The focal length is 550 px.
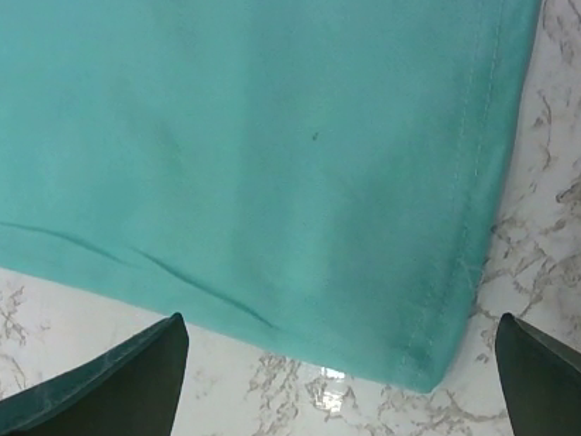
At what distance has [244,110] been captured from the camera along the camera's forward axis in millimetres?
214

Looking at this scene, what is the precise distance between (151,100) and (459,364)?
15.8cm

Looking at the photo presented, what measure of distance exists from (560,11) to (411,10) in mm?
47

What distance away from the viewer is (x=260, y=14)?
0.207 meters

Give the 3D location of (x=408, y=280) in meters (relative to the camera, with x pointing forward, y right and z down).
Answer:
(0.189, 0.041, 0.022)

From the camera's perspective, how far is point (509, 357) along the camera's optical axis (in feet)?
0.438

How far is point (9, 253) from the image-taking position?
0.910 ft

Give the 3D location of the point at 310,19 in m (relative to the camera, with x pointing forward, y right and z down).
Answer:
(0.199, 0.008, -0.070)

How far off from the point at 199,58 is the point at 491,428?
0.175 meters

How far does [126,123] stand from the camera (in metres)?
0.239

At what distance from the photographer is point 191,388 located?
24.0cm

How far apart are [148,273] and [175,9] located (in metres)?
0.107

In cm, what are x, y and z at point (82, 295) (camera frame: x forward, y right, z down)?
(26.0, -9.4, 3.6)

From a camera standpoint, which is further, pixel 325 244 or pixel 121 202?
pixel 121 202

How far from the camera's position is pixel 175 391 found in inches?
5.58

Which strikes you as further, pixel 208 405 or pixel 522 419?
pixel 208 405

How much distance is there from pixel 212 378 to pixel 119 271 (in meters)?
0.063

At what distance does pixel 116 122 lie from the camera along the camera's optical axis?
9.47 inches

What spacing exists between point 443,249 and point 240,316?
0.088m

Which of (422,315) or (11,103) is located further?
(11,103)

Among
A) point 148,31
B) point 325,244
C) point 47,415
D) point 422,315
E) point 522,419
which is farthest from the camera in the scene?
point 148,31

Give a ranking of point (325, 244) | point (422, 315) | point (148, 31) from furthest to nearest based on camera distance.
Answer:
point (148, 31) → point (325, 244) → point (422, 315)

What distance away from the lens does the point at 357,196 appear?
0.198 meters
